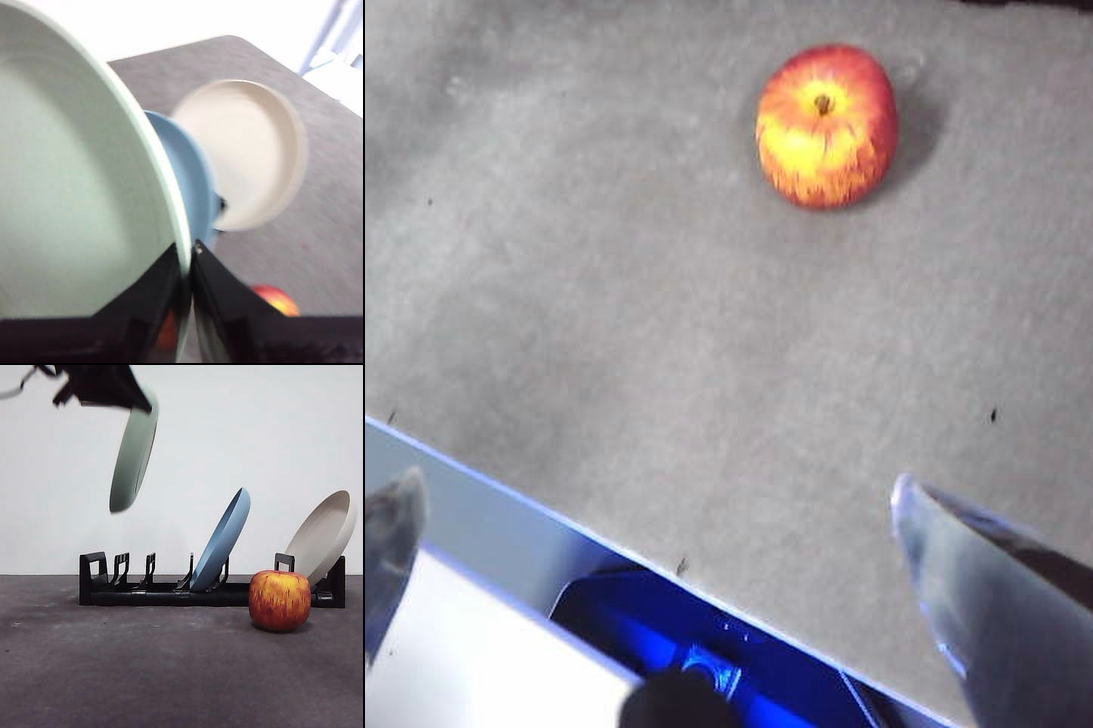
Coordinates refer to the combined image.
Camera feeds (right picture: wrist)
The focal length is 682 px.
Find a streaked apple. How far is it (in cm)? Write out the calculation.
Location: (827, 124)
Endpoints: (812, 49), (841, 204)
Apparent span = √((841 − 812)² + (204 − 49)²) = 158 px
Real span ≈ 7.5 cm
Depth = focal length × real span / apparent span = 682 × 7.5 / 158 = 32.4 cm
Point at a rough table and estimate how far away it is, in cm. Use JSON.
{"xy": [548, 273], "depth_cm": 42.9}
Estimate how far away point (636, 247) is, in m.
0.41
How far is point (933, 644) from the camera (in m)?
0.29
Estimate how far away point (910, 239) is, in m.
0.35
